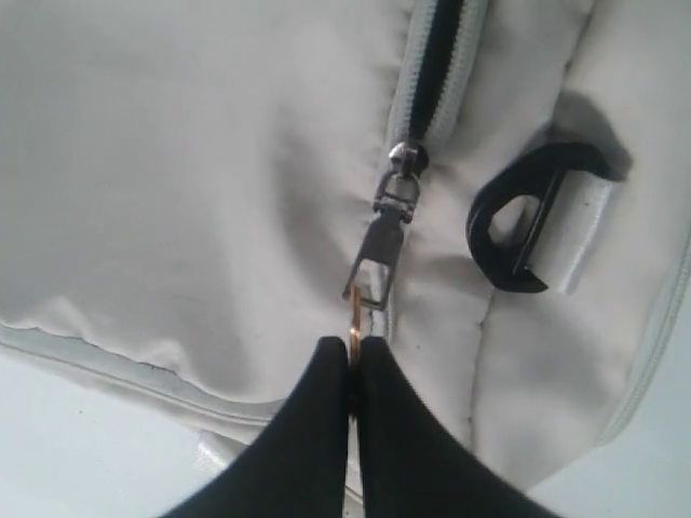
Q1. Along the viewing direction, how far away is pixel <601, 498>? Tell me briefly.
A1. About 30.8 cm.

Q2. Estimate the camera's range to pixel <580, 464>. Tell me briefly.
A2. That's 31.0 cm.

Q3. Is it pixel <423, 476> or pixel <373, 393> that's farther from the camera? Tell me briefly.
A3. Pixel <373, 393> is farther.

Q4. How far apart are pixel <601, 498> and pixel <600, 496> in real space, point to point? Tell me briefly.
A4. It's about 0.1 cm.

